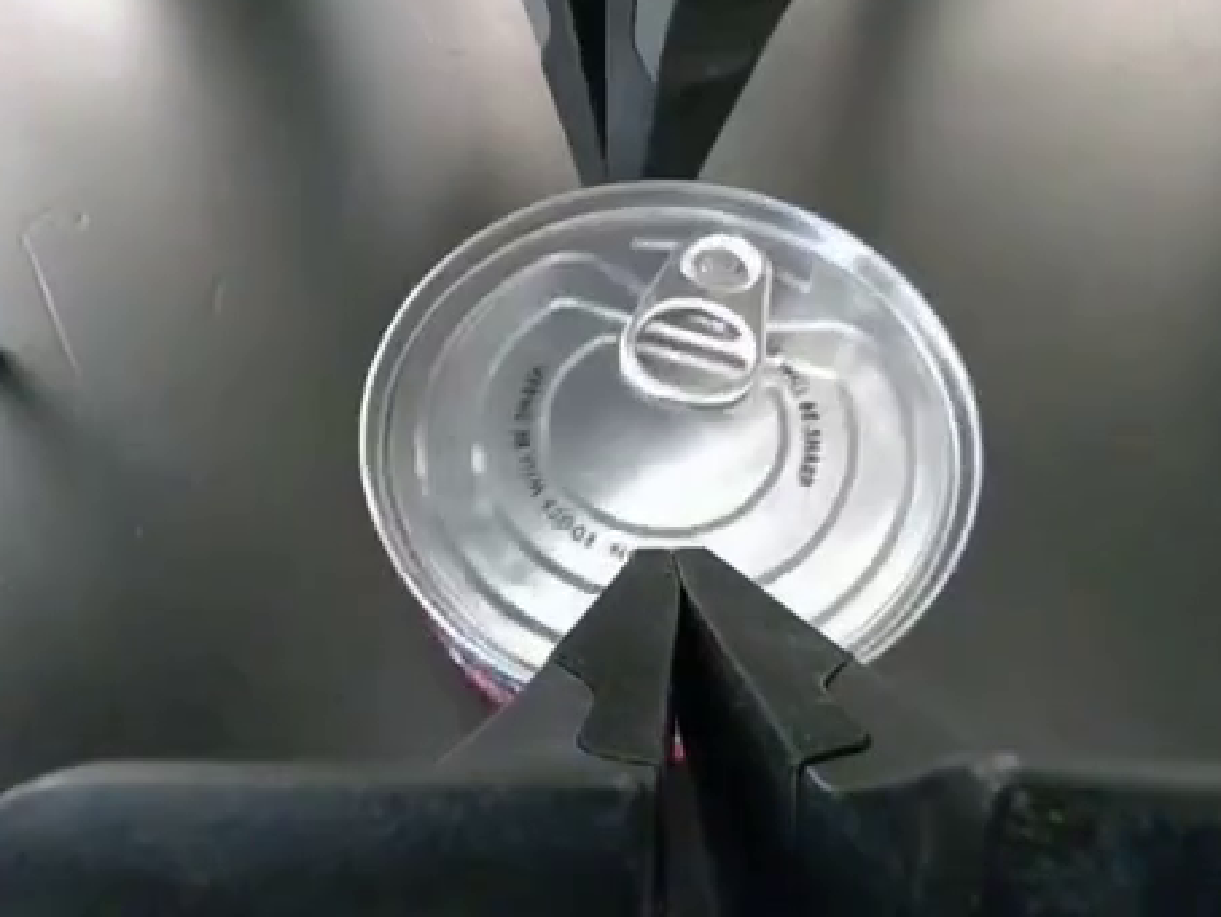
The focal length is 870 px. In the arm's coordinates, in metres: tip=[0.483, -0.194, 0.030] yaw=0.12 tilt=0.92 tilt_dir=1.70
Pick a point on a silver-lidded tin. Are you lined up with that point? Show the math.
Silver-lidded tin: at (668, 377)
Where the gripper would land, going straight down: (668, 676)
Gap right in the picture: about 0.000 m
Gap up in the picture: about 0.032 m
Picture right, in the arm's axes = (cos(yaw), sin(yaw)) = (cos(0.12), sin(0.12)) = (0.993, 0.120)
Picture up, in the arm's axes = (-sin(yaw), cos(yaw)) = (-0.120, 0.993)
Move = gap right * picture right + gap up * picture up = 0.000 * (0.993, 0.120) + 0.032 * (-0.120, 0.993) = (-0.004, 0.032) m
Goal = tip + move = (0.483, -0.194) + (-0.004, 0.032) = (0.479, -0.162) m
Distance to move = sqrt((-0.004)^2 + 0.032^2) = 0.032 m
Lined up (within 0.02 m)? 0.032 >= 0.02, so no
